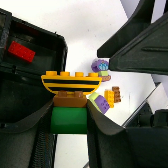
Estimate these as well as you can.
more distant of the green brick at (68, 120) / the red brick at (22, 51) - the red brick
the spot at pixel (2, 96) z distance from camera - 329 mm
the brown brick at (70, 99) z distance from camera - 127 mm
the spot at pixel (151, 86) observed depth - 734 mm
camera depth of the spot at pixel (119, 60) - 134 mm
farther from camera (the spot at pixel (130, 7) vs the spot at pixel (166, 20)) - the spot at pixel (130, 7)
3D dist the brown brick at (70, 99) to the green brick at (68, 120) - 20 mm
